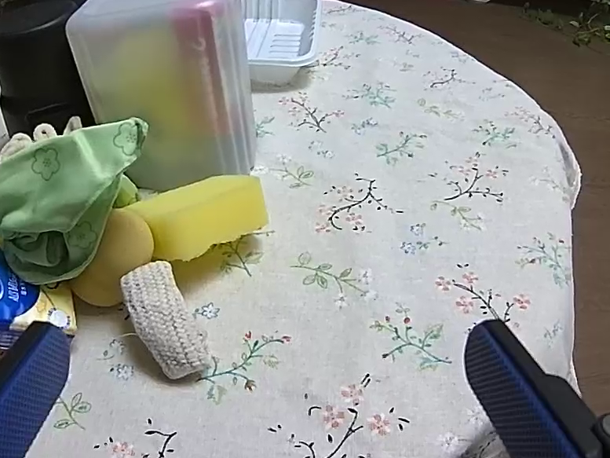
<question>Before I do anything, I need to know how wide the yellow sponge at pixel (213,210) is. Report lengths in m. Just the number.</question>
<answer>0.035</answer>
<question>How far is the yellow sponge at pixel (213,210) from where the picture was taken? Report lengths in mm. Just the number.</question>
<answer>240</answer>
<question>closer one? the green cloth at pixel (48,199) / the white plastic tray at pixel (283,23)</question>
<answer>green cloth</answer>
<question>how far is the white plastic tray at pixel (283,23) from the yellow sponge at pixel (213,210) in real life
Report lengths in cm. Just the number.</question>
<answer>37.2</answer>
